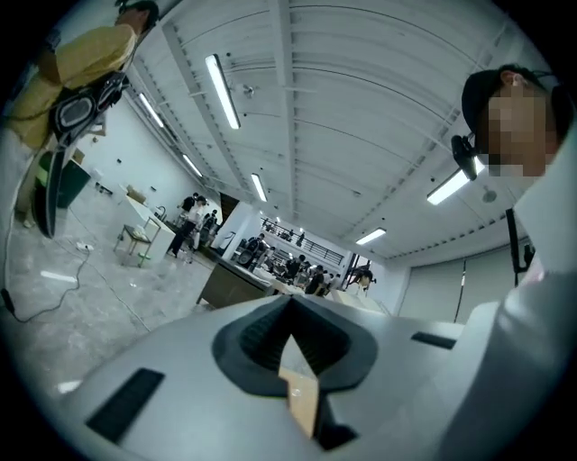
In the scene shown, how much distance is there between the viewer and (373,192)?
6.482 feet

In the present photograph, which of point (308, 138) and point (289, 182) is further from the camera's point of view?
point (289, 182)

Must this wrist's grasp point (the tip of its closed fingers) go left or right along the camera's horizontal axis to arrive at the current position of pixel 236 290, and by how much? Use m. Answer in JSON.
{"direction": "left", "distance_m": 0.637}

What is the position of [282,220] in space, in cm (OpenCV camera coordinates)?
(-19.3, -28.5, 400.4)

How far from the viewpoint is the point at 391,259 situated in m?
3.38

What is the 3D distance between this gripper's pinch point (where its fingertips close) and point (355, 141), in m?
1.91

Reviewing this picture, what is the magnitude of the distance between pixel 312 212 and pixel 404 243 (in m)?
2.47

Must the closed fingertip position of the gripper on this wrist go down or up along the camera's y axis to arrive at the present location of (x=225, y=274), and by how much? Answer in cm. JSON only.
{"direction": "down", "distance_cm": 49.8}

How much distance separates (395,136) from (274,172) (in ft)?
7.52

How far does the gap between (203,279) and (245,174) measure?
2.75 m

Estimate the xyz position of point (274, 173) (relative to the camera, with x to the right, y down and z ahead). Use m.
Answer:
(-0.322, -1.246, 2.845)

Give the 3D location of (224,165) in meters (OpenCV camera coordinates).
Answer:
(-1.753, -1.768, 3.296)

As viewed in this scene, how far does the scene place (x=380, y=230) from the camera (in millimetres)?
2277

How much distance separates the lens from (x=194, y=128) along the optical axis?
2.29 metres

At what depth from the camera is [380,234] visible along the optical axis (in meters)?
2.37

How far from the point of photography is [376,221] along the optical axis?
2561 millimetres

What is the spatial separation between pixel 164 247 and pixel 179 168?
2.99m

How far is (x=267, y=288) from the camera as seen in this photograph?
62.10 inches

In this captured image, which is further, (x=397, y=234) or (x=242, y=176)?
(x=242, y=176)

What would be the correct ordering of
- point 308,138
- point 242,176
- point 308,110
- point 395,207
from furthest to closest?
point 242,176
point 395,207
point 308,138
point 308,110

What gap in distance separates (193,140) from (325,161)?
3.47 meters

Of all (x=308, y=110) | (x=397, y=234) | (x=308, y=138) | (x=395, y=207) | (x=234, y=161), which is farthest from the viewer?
(x=234, y=161)

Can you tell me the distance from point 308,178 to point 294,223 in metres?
1.74

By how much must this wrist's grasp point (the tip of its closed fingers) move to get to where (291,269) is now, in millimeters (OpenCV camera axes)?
(53, 929, 3125)

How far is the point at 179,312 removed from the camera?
104.3cm

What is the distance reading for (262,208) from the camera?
4.02m
